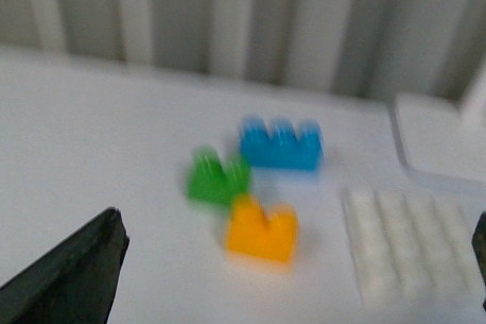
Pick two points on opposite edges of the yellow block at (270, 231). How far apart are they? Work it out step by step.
Physical size ≈ 6.2 cm
Edges: (229, 222), (296, 237)
Size in the image = √((296 - 229)² + (237 - 222)²) = 69 px
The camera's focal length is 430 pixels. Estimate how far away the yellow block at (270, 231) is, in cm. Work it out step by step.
Depth = focal length × physical size / size in the image = 430 × 6.2 / 69 = 38.6 cm
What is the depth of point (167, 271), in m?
0.38
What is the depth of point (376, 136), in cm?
59.3
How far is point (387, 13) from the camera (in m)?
0.64
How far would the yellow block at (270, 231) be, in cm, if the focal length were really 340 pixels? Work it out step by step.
Depth = focal length × physical size / size in the image = 340 × 6.2 / 69 = 30.6 cm
